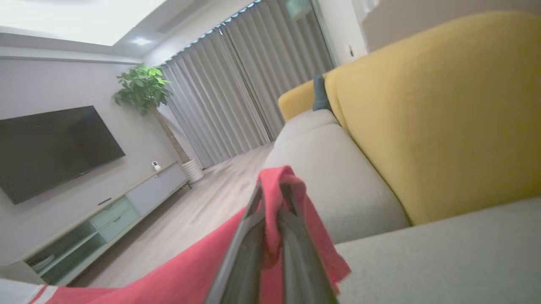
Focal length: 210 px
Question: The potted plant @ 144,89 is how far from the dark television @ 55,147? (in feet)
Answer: ~4.7 feet

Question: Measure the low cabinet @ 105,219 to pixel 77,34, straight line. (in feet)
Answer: ~7.3 feet

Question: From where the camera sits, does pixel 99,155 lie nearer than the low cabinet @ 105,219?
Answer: nope

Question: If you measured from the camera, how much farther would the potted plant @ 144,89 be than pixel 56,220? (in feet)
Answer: ~3.7 feet

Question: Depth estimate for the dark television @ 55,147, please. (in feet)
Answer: ~6.6 feet

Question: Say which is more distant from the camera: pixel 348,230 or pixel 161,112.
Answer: pixel 161,112

